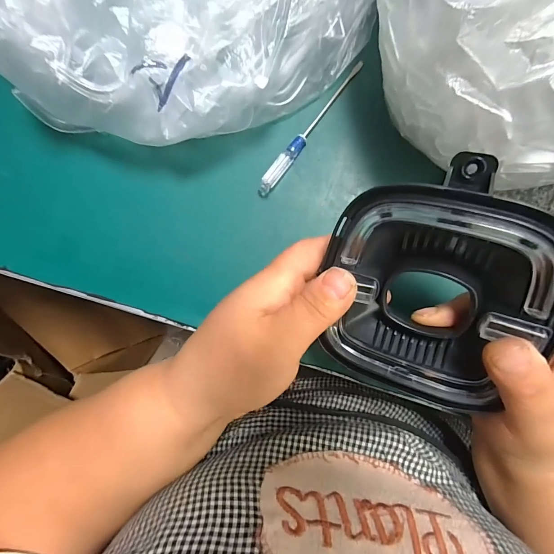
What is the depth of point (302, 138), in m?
0.26
